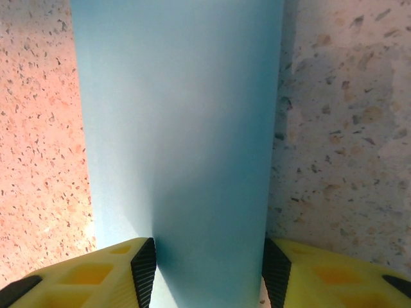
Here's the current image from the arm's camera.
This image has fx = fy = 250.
Relative to the jaws, the side-to-side position of the sheet at pixel (179, 128) is 11 millimeters to the left.
From the viewpoint of this photo, the sheet at pixel (179, 128) is 87 millimeters away.
For the jaws to point directly at the sheet at pixel (179, 128), the camera frame direction is up.
